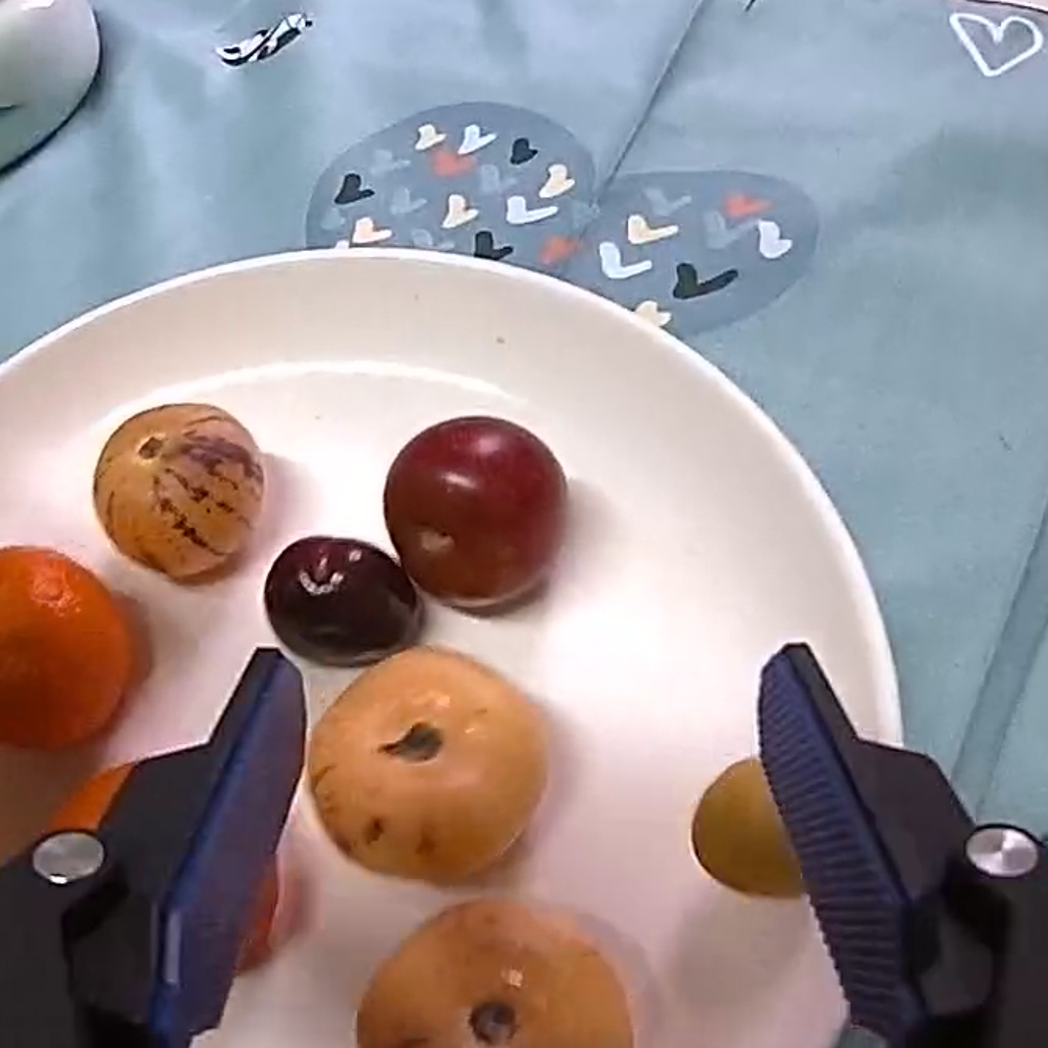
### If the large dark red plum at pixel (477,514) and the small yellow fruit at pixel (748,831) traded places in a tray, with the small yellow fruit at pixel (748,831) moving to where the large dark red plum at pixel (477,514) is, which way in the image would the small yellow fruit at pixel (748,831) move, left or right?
Left.

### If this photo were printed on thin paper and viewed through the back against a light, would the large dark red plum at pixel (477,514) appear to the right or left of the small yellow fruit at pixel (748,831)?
Right.

